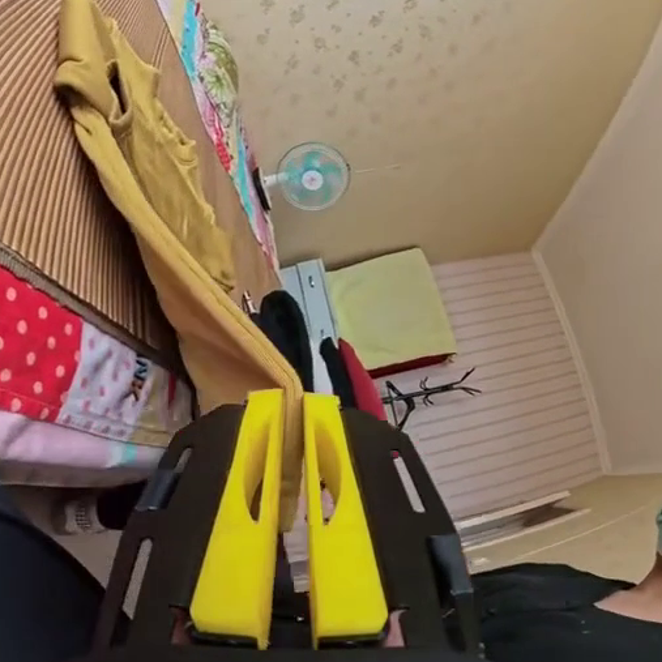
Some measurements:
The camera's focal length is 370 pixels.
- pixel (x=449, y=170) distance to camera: 8 feet
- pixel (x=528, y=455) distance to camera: 10 feet
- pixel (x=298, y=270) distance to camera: 10 feet
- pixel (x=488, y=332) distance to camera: 11 feet
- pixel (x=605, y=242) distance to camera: 8 feet
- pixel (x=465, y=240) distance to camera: 11 feet
